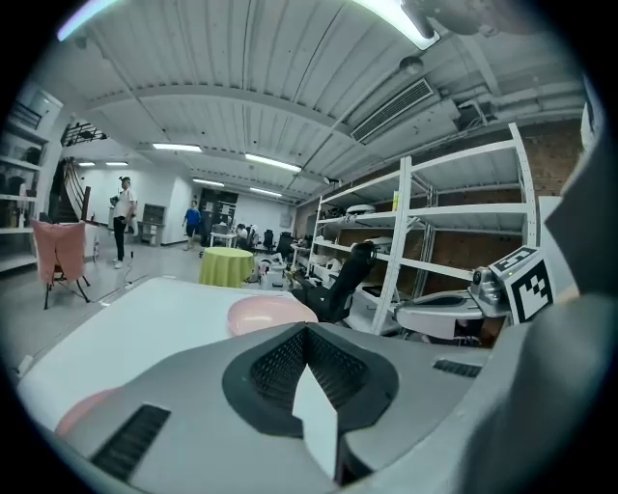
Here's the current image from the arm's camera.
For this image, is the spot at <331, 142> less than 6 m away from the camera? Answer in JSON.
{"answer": true}

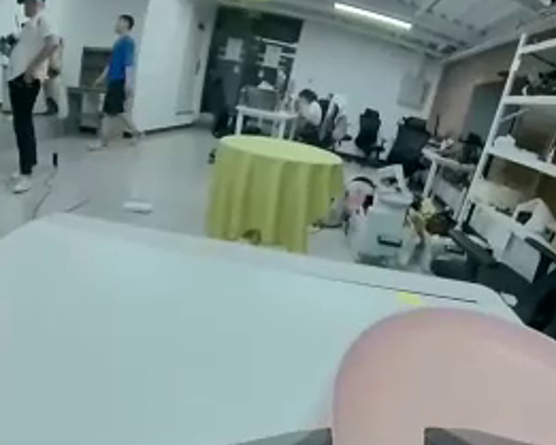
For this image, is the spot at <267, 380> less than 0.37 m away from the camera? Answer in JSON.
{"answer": true}

